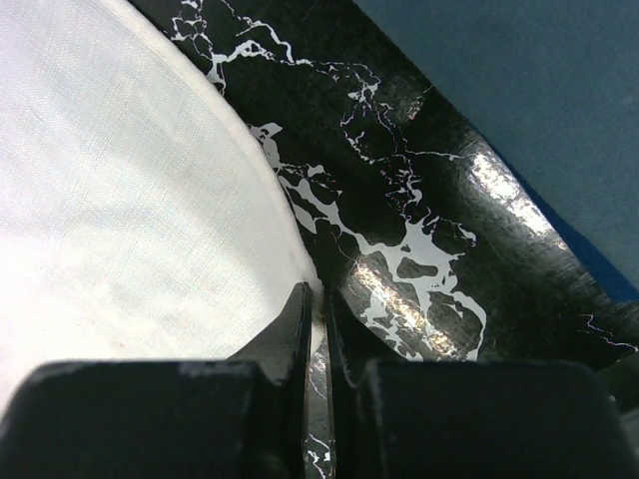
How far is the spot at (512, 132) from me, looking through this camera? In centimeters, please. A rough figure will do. 11 cm
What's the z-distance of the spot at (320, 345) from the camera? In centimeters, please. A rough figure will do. 20 cm
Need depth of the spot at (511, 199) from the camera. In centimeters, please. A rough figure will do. 15 cm
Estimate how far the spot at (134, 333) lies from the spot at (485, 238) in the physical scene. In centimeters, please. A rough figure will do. 21 cm
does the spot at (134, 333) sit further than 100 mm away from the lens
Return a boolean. true
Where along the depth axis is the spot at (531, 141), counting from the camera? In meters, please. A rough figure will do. 0.11 m
